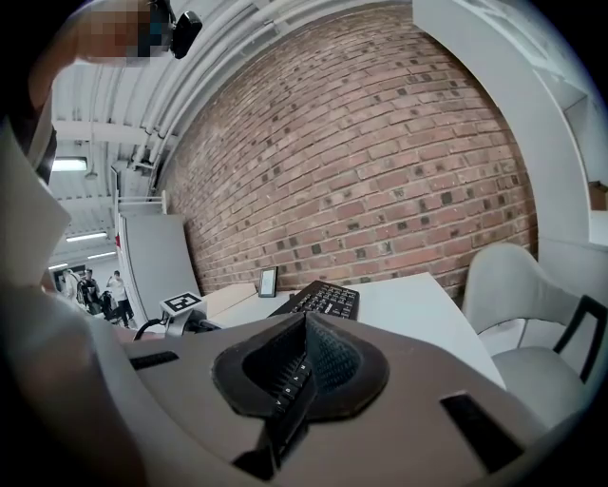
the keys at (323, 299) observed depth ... 33 cm
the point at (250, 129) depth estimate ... 70 cm
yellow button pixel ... Not in this picture
